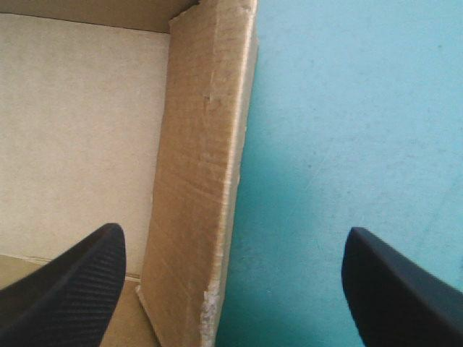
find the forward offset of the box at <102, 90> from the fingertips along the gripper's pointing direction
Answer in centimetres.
About 15.3 centimetres.

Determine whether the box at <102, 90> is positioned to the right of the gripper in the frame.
No.

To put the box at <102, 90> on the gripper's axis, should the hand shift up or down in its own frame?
Up.

